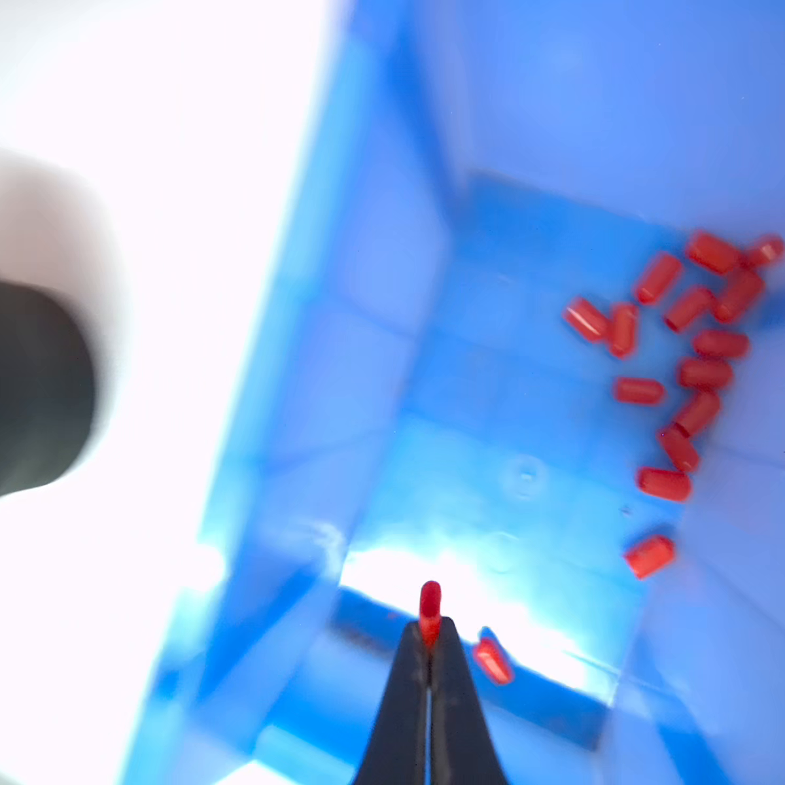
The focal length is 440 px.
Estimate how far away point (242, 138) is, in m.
0.215
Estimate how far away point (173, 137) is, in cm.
22.1
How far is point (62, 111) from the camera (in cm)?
23.0
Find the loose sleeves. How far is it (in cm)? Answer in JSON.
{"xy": [706, 372], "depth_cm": 17.2}
